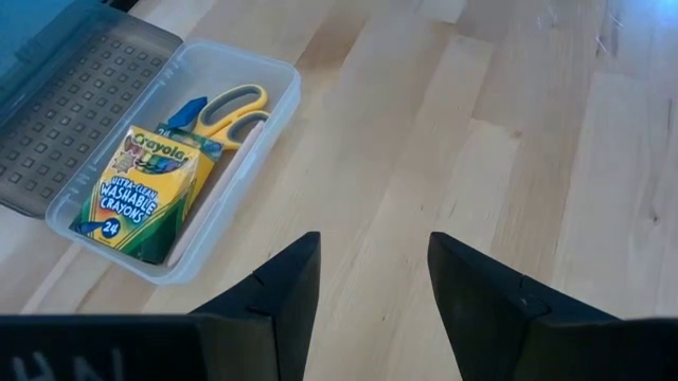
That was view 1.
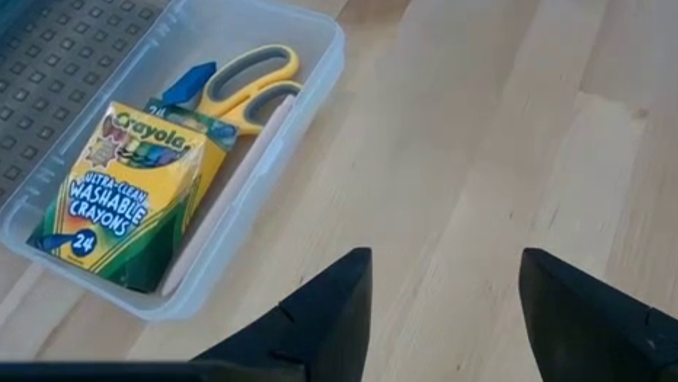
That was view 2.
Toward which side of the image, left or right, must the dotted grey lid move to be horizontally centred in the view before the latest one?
right
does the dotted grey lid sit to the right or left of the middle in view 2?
left
